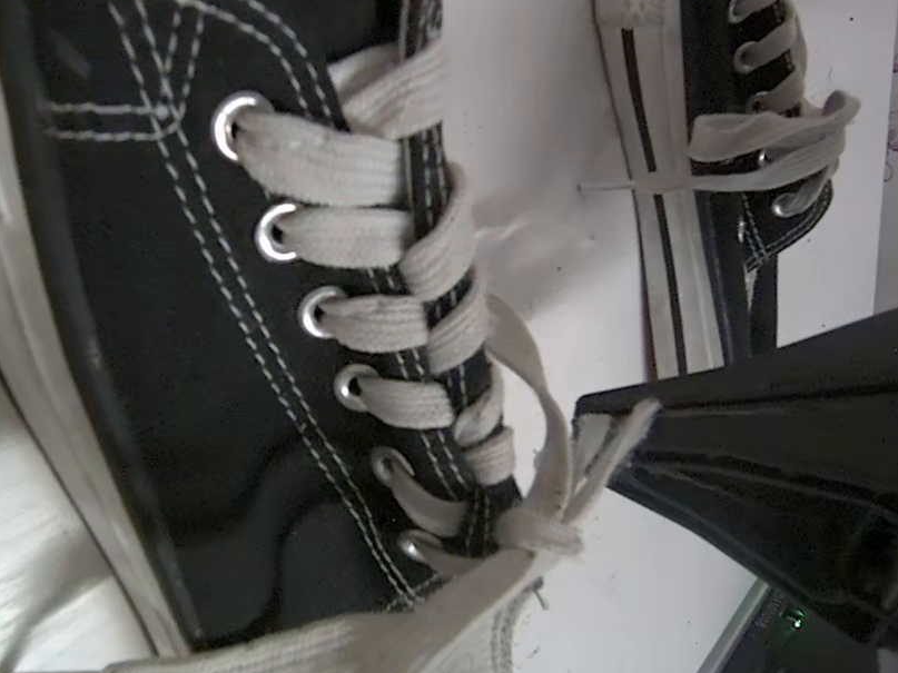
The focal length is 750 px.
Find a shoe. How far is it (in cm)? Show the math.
Position in the image: (728, 140)
Endpoints: (602, 42), (793, 11)
Apparent size = √((793 − 602)² + (42 − 11)²) = 193 px
Real size ≈ 5.8 cm
Depth = focal length × real size / apparent size = 750 × 5.8 / 193 = 22.5 cm
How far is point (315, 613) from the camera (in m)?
0.146
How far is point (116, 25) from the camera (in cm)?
9.4
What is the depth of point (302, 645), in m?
0.127
